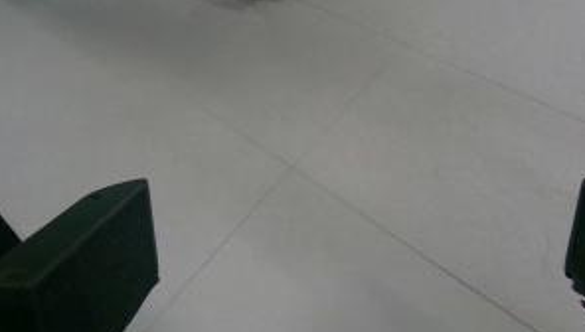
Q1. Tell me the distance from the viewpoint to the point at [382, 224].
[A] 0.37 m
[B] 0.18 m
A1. B

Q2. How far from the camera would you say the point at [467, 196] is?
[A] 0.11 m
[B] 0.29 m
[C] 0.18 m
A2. C

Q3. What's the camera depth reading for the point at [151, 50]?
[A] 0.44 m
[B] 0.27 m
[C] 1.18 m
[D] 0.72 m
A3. B

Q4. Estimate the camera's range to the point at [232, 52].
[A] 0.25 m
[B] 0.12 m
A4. A

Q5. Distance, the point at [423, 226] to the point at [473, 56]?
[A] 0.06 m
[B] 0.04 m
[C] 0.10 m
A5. C

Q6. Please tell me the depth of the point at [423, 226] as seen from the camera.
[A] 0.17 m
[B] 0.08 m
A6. A

